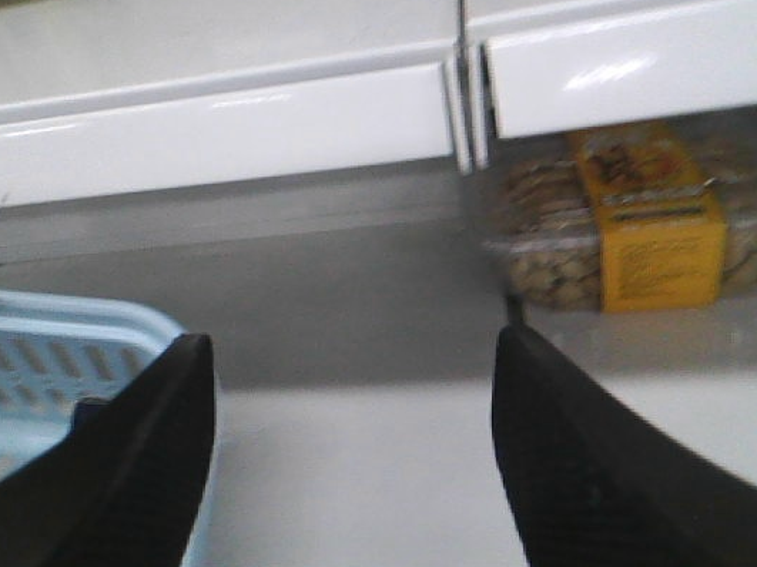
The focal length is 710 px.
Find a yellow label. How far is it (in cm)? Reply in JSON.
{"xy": [660, 225], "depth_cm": 44.3}
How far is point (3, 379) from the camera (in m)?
0.376
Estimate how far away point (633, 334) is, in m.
0.492
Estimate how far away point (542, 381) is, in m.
0.097
